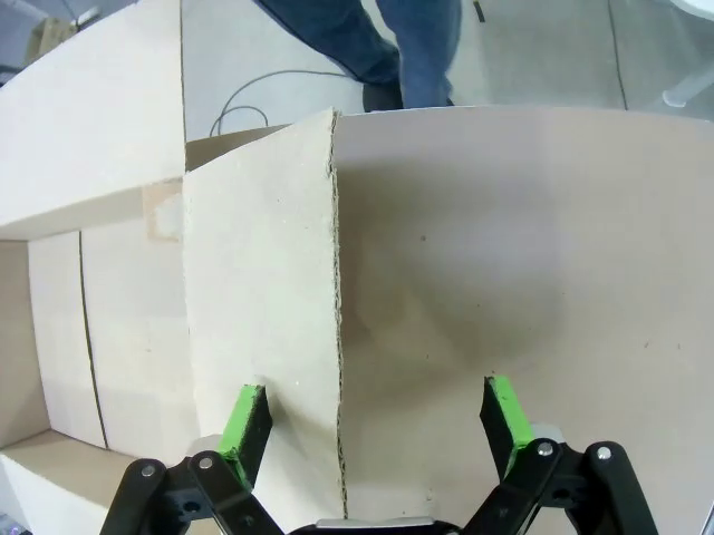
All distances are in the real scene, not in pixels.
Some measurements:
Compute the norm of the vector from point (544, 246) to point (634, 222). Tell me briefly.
Around 7.5 cm.

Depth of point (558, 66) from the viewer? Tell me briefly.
Roughly 100.7 cm from the viewpoint.

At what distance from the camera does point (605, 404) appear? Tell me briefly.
Estimated at 25.6 cm.

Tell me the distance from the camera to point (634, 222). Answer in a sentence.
That's 24.7 cm.

